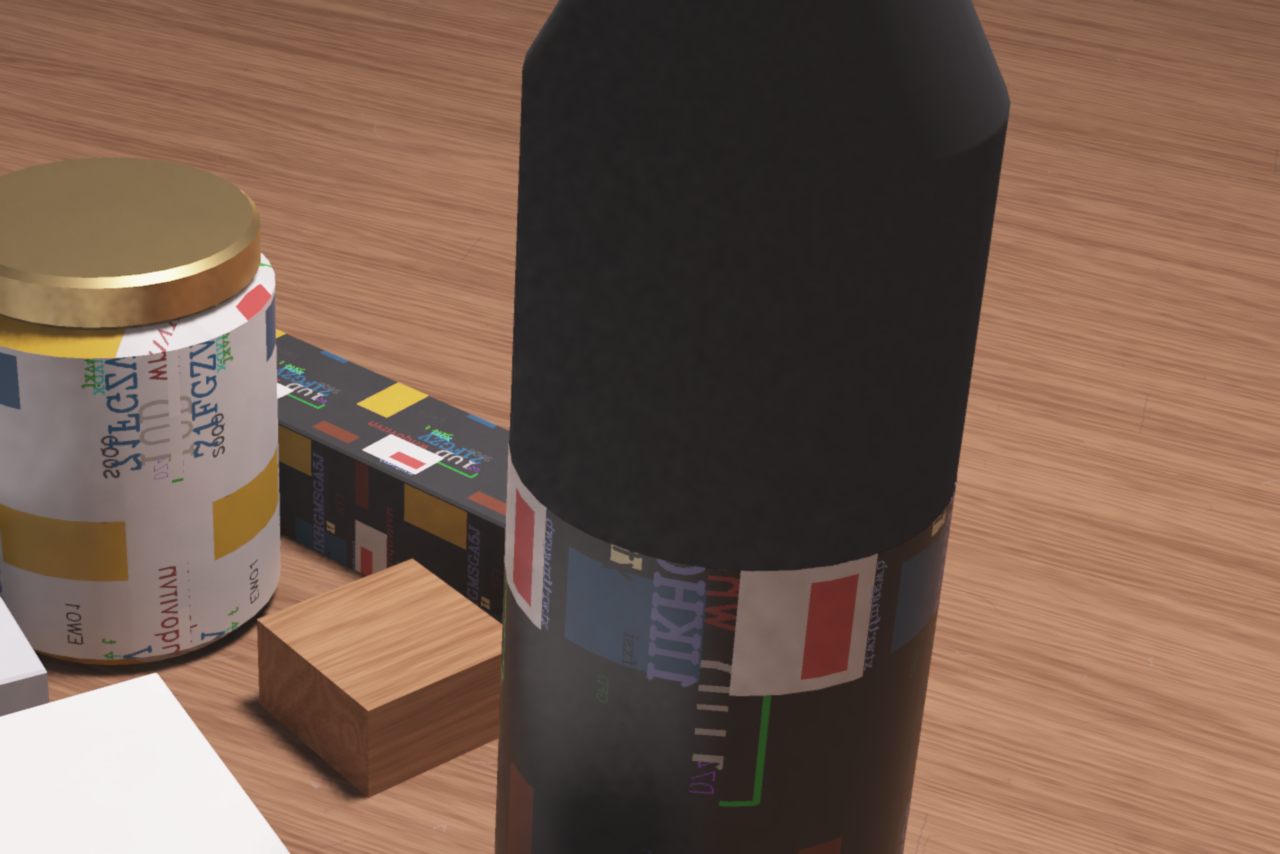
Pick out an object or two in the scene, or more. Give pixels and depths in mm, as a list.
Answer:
- block [384,675]: 604 mm

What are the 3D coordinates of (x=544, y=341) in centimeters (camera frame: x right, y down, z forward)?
(-1.7, -1.5, 42.2)

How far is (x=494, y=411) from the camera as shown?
0.787m

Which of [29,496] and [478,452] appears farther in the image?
[478,452]

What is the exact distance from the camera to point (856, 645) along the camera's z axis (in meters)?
0.437

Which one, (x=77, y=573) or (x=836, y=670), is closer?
(x=836, y=670)

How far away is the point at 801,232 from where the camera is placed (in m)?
0.389

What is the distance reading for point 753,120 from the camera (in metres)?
0.383

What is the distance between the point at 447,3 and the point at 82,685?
22.81 inches

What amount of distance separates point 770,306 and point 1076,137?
67.3 centimetres

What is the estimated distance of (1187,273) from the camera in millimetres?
917

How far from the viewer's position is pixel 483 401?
0.793 metres

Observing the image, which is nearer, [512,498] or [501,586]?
[512,498]

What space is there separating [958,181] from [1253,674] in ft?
1.063

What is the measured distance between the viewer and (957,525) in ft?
2.426

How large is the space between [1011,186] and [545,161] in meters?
0.604

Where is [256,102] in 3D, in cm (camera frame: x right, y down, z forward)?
(-16.7, -14.1, 101.7)

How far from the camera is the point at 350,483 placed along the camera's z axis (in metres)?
0.682
